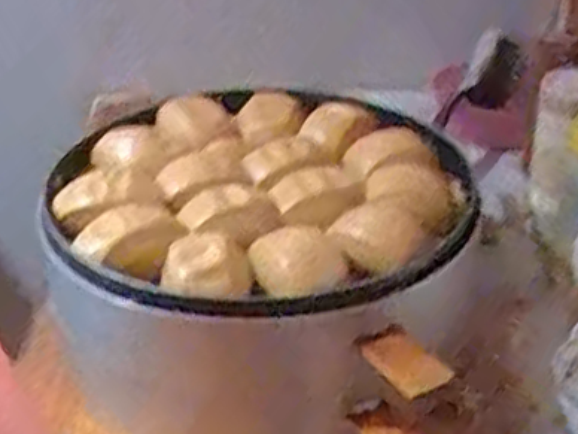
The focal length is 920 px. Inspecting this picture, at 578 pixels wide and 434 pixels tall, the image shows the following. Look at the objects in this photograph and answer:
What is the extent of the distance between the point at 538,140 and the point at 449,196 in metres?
0.372

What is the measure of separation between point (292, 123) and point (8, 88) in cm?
66.3

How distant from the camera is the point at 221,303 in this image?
80.9 cm

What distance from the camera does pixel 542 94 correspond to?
1296 mm

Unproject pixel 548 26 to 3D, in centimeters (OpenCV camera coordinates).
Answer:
(38.2, -28.1, 134.5)

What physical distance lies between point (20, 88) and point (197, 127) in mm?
591

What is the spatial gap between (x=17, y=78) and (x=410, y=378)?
3.400 ft

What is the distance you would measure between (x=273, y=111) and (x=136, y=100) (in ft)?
1.366

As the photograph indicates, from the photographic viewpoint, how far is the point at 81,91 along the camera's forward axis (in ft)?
5.079

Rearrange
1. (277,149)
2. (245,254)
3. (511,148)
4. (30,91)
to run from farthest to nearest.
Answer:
(30,91), (511,148), (277,149), (245,254)

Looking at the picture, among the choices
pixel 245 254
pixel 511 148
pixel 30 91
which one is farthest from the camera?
pixel 30 91

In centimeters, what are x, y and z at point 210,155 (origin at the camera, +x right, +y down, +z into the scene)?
(-9.0, -7.0, 106.3)

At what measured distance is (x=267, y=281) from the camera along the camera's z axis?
33.45 inches

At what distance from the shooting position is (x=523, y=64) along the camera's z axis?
1.428m

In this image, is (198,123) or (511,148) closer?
(198,123)

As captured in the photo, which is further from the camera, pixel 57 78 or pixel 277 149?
pixel 57 78

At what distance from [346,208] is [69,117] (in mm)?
775

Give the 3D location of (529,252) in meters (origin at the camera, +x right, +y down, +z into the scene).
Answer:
(0.303, 0.045, 1.156)

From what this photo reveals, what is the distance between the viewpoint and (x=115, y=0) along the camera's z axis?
60.09 inches

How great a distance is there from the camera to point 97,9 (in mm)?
1522

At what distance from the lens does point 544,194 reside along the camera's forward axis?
1.238m

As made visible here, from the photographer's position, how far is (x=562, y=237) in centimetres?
112.0

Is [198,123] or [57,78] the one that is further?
[57,78]
